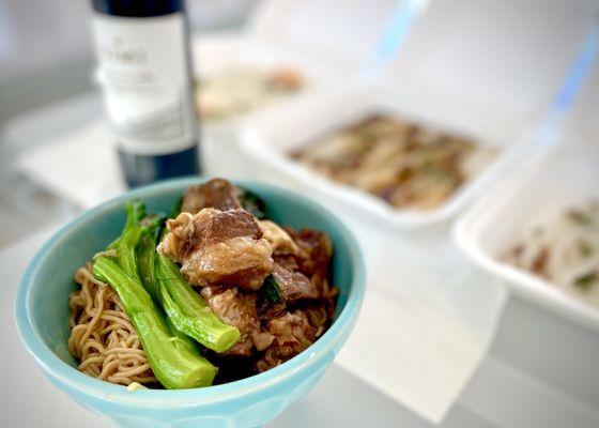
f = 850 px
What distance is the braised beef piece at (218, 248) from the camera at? The braised beef piece at (218, 248) sits about 37.3 cm away.
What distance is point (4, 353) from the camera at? Point (4, 353) sits about 46.1 cm away.
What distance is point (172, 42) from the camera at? Point (172, 42) sits about 54.5 cm away.
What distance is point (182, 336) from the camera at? Point (182, 336) sits about 37.0 cm away.
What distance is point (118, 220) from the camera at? Point (118, 220) sits about 44.2 cm away.
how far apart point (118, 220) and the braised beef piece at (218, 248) Best guess: 9.1 cm.
